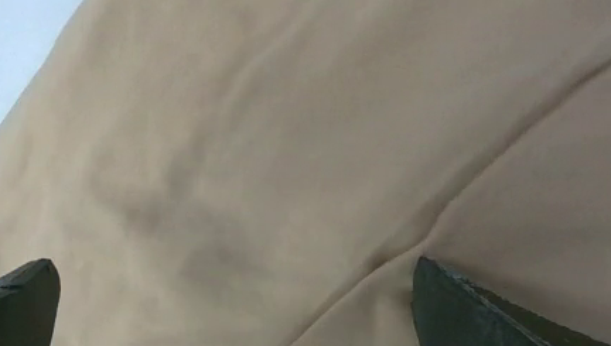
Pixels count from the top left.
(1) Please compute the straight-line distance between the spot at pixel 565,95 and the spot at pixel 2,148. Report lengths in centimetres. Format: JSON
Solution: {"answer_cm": 18.3}
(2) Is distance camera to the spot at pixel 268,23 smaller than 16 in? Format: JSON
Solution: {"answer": true}
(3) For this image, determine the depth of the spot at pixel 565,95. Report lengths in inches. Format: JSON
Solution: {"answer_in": 5.6}
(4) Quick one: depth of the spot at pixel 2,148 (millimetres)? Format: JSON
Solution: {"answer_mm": 214}
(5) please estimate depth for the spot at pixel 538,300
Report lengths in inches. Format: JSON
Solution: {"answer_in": 5.7}
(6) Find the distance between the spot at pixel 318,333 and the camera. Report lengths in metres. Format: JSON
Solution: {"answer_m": 0.165}
